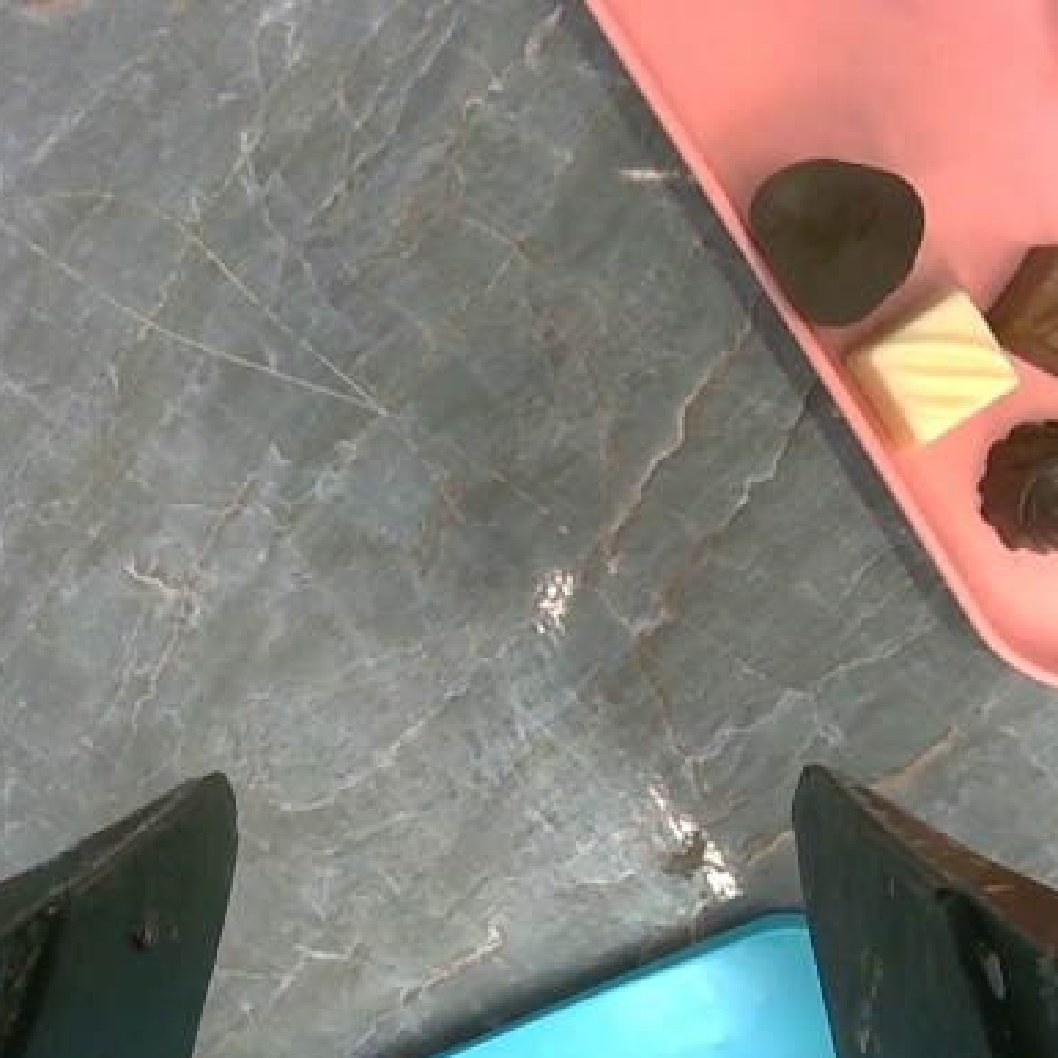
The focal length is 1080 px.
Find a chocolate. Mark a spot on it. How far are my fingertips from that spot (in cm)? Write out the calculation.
Where the fingertips would meet: pixel (513, 796), depth ≈ 14.9 cm
Chocolate: pixel (834, 226), depth ≈ 21.0 cm
Forward = object depth − fingertip depth = 21.0 − 14.9 = 6.1 cm
Right of the fingertips ≈ 6.2 cm
Down from the fingertips ≈ -10.4 cm
Total distance = √(forward² + right² + down²) = √(6.1² + 6.2² + (-10.4)²) = 13.6 cm
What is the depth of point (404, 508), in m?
0.258
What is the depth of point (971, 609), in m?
0.231
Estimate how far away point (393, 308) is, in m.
0.248
